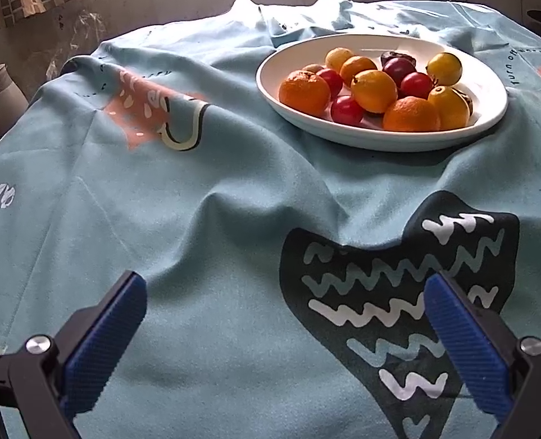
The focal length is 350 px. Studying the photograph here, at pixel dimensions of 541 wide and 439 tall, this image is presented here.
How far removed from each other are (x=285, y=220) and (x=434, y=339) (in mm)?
109

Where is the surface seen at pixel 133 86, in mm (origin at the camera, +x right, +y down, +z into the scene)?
(-146, -136, 323)

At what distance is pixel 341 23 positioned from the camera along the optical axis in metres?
0.496

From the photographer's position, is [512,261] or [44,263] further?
[44,263]

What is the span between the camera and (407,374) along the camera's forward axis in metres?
0.150

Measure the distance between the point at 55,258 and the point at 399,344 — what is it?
22.8cm

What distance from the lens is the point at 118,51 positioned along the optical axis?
0.480 meters

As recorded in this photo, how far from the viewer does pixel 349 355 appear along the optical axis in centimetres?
16.3

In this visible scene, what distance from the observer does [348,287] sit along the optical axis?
19.2 centimetres

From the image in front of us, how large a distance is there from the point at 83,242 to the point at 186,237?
83 millimetres

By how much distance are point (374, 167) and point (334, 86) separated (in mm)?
112

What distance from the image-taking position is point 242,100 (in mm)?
323

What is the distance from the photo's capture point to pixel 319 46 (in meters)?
0.386

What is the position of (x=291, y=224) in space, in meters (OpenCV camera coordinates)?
(0.012, 0.003, 0.205)

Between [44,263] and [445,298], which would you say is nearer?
[445,298]

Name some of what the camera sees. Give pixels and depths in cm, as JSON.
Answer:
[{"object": "plate", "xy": [492, 100], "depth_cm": 26.9}, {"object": "small red fruits", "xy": [346, 109], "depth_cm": 26.8}]

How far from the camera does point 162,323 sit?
0.597ft

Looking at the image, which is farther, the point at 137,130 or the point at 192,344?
the point at 137,130
